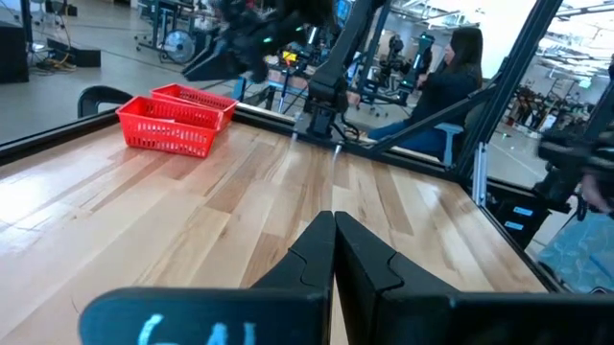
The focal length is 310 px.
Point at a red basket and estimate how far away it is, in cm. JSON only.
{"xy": [167, 126], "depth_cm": 48.0}
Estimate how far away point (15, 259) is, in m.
0.265
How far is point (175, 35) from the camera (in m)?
3.916
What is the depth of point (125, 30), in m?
4.609
